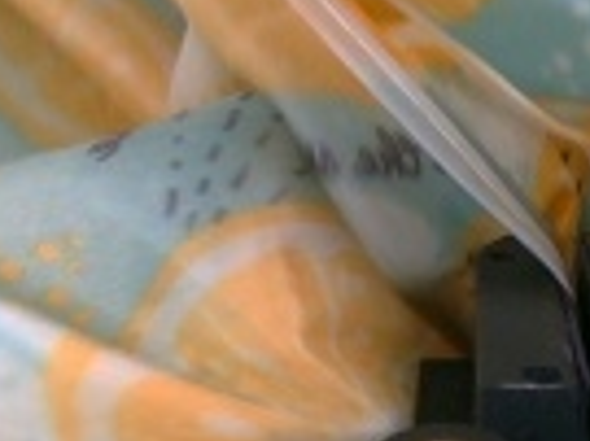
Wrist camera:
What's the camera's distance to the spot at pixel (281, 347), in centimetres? 9.5 cm
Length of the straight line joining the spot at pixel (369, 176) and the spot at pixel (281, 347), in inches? 0.7 in
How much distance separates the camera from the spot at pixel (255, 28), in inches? 3.9 in
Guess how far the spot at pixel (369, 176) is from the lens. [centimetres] 9.6 cm
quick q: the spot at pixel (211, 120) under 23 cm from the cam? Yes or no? Yes
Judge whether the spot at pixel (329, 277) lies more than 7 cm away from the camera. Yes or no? Yes
